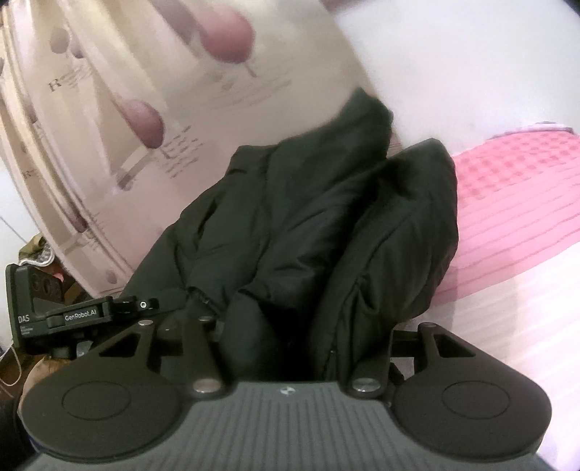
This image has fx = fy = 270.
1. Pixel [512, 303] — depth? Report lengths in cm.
roughly 16.4 cm
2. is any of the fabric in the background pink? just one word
yes
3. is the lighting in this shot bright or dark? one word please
bright
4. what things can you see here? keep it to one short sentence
a crumpled dark cloth, black gripper parts, and pale fabric with pink areas and a printed pattern.
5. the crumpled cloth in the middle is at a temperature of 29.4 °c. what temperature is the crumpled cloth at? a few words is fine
29.4 °c
